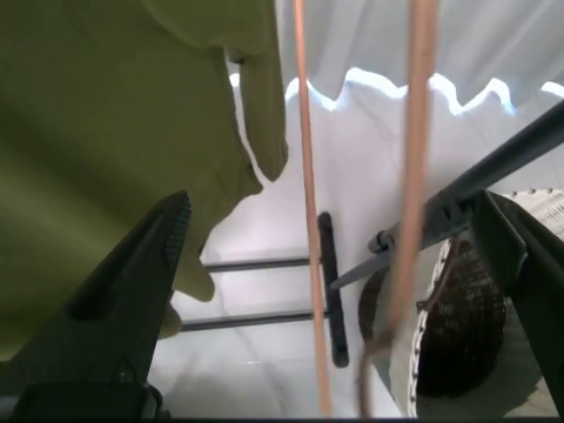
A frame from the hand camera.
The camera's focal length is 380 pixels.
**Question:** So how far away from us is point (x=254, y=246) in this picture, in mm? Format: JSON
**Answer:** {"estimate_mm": 1059}

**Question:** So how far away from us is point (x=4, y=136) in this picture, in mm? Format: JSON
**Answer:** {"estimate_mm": 189}

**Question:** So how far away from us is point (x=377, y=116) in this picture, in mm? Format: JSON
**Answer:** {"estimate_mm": 1187}

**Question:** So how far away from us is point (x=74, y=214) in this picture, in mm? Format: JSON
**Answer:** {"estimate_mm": 242}

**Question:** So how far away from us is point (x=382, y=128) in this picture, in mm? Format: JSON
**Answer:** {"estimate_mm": 1176}

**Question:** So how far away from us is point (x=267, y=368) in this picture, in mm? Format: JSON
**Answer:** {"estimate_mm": 974}

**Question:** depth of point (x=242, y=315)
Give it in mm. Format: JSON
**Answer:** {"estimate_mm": 1004}

